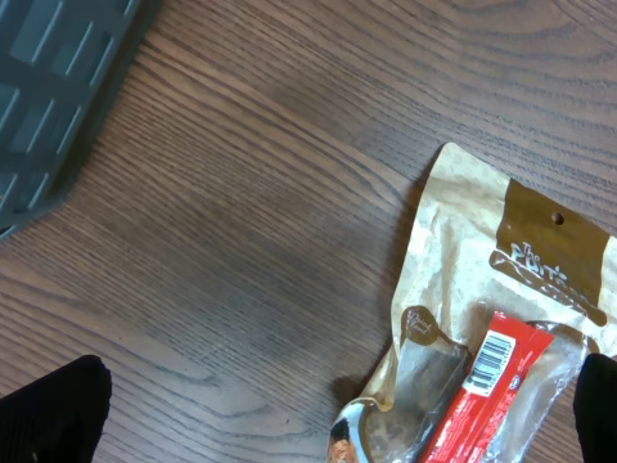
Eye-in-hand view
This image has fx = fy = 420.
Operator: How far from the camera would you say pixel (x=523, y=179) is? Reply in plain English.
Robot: The depth is 23.7cm.
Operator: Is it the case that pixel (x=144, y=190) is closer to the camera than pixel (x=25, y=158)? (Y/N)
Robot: N
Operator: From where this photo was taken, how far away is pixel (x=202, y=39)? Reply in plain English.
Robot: Estimated at 24.3cm.
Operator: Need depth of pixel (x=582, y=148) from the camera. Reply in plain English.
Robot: Its depth is about 23.2cm.
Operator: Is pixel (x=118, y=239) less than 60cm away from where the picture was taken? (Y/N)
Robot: Y
